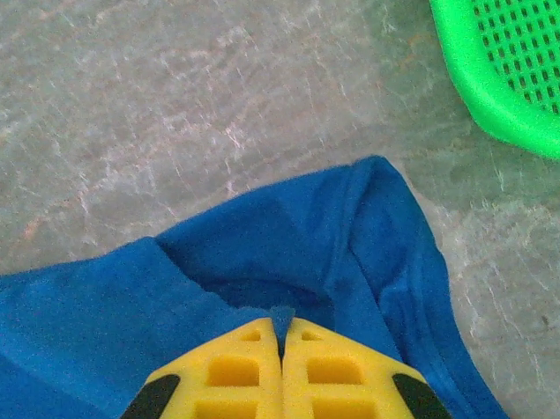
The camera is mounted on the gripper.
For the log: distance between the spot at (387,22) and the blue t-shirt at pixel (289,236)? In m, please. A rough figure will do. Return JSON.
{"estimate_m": 0.18}
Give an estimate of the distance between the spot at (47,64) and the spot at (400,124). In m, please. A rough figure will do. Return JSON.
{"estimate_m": 0.33}
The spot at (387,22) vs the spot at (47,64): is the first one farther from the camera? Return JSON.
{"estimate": false}
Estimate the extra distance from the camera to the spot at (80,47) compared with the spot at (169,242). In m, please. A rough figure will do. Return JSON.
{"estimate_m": 0.06}
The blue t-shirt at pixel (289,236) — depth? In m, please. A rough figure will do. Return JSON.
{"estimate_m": 0.25}
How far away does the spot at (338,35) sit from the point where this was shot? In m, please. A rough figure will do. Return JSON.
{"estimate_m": 0.26}
